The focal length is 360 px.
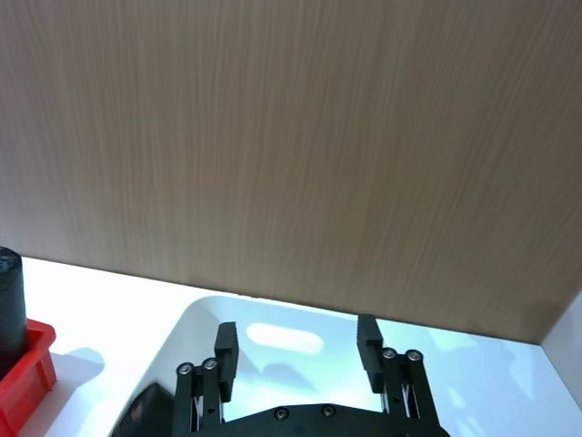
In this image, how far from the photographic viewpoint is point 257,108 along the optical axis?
38.3 cm

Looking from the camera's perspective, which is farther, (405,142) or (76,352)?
(76,352)

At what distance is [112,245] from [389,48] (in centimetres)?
43.2

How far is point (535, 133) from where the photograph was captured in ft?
1.185

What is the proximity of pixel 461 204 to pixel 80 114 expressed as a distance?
450 millimetres

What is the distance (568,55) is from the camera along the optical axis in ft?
1.060

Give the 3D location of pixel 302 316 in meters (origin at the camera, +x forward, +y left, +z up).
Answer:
(0.361, -0.013, -0.098)

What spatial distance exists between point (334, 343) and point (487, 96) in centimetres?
29.1

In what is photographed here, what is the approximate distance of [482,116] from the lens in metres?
0.359

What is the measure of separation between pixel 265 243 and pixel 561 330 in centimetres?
41.1

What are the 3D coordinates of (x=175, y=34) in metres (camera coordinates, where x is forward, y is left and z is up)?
(0.354, 0.113, 0.184)

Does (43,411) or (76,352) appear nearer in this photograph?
(43,411)

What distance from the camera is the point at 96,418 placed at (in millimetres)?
353

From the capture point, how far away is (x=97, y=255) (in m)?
0.515

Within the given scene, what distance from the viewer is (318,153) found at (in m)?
0.401

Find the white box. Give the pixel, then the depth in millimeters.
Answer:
[195,329], 349 millimeters

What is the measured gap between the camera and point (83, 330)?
1.432 ft

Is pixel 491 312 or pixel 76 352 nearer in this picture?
pixel 76 352
